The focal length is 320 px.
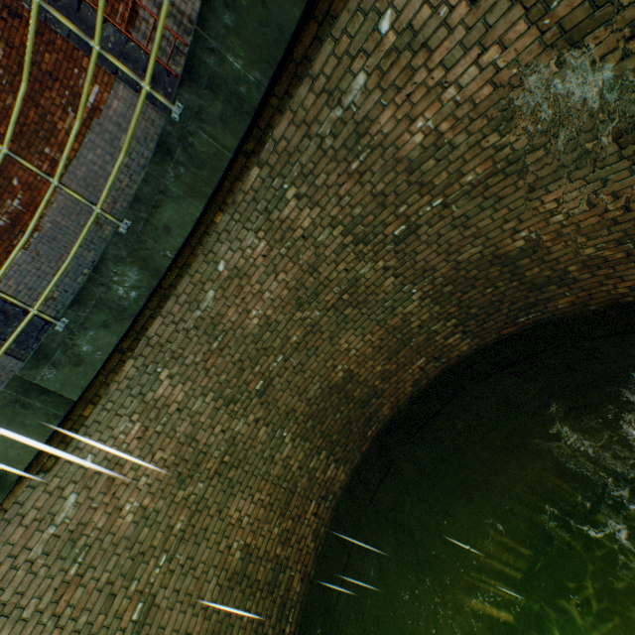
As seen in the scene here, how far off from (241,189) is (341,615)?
672cm

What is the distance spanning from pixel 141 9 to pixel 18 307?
19.2ft

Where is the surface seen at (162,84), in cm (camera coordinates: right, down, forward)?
(-279, -417, 570)

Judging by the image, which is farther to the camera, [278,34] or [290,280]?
[290,280]

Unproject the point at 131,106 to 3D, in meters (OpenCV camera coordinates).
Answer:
(-3.54, -4.01, 6.04)

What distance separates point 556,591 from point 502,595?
1.11 m

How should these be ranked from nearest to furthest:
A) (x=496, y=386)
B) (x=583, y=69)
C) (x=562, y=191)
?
(x=583, y=69), (x=562, y=191), (x=496, y=386)

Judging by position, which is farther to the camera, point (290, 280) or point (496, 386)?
point (496, 386)

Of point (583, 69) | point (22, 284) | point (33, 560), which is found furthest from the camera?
point (22, 284)

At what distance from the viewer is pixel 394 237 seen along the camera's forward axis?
393 cm

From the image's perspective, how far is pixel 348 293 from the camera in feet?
15.0

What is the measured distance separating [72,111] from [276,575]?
892cm

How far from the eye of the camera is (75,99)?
19.5 ft

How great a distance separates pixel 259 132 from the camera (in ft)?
11.1

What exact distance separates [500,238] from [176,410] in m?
4.81

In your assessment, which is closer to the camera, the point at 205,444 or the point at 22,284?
the point at 205,444

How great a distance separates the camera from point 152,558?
13.7 ft

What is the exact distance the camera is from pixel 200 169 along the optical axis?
3.41m

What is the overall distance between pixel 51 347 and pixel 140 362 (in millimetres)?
997

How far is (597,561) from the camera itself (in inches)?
266

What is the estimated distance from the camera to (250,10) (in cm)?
239

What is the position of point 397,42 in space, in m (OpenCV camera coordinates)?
(0.63, -2.17, 2.50)

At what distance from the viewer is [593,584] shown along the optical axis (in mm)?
6676
